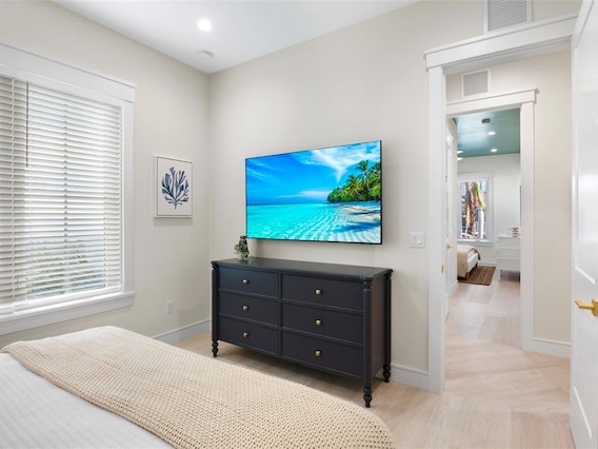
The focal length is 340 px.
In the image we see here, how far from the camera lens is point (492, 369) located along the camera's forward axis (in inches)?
112

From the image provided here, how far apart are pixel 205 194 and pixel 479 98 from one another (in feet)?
10.0

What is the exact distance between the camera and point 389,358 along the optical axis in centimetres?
267

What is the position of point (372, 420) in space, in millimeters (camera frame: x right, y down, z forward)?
(249, 665, 1169)

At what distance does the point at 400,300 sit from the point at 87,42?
3.22m

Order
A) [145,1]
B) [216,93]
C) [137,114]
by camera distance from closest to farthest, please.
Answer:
[145,1]
[137,114]
[216,93]

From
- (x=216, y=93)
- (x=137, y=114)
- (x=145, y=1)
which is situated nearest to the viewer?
(x=145, y=1)

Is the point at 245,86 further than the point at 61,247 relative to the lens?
Yes

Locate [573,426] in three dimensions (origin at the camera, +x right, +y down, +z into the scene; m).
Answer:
(1.54, 1.13, 1.93)

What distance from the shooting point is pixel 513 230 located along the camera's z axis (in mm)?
7467

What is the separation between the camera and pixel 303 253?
10.3 feet

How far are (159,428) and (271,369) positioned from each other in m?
1.97

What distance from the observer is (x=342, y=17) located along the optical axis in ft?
9.02

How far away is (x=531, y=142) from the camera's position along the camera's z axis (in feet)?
10.7

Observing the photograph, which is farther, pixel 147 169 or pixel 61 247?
pixel 147 169

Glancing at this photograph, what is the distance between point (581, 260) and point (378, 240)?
123 centimetres

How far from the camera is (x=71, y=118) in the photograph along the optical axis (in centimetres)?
269

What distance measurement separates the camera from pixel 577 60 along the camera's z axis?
6.14 ft

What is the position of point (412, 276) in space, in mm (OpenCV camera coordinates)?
(857, 396, 2606)

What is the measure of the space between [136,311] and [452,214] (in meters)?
4.31

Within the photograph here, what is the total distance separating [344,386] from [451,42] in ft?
8.59

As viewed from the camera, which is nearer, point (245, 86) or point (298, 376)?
point (298, 376)

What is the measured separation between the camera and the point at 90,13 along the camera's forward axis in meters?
2.68
